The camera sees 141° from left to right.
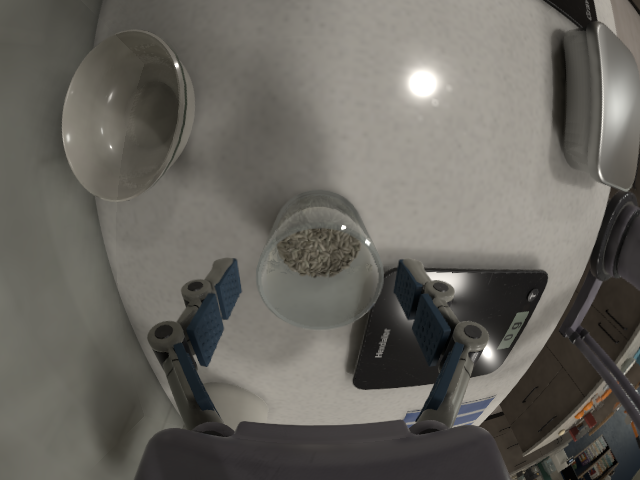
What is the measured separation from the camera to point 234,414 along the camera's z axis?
0.833 ft

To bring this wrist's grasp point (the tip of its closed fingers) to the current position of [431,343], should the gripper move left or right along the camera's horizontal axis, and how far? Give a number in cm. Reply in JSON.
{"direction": "right", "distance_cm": 4.7}

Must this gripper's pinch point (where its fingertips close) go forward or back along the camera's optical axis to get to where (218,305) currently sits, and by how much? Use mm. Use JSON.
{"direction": "back", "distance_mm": 19}

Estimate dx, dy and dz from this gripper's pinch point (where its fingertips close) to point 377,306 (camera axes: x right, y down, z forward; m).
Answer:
(0.051, 0.034, 0.079)

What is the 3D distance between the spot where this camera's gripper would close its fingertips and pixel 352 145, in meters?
0.10

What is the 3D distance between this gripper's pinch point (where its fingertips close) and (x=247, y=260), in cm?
10.0

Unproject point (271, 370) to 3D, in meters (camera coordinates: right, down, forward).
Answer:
(-0.057, 0.154, 0.277)

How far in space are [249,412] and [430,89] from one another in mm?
389

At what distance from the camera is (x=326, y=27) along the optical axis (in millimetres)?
143

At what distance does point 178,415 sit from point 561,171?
0.65 meters

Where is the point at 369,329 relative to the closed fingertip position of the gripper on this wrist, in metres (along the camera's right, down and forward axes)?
(0.047, 0.059, 0.090)

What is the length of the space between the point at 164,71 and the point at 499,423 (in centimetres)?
369.4

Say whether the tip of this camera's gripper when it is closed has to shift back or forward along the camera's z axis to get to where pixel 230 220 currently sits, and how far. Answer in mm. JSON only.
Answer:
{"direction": "forward", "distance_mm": 64}

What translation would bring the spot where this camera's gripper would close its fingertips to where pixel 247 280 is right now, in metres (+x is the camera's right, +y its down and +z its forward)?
(-0.064, 0.013, 0.087)

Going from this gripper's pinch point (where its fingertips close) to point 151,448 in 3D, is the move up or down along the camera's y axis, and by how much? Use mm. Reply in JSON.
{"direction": "down", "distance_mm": 18}

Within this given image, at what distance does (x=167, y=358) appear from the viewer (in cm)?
7.6

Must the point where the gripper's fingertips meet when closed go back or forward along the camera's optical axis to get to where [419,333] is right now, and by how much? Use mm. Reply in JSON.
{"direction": "back", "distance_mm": 31}

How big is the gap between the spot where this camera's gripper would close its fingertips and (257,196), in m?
0.09

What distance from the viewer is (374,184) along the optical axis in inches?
7.58

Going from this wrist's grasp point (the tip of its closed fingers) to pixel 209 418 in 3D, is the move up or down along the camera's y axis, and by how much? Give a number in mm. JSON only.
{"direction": "down", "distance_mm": 29}
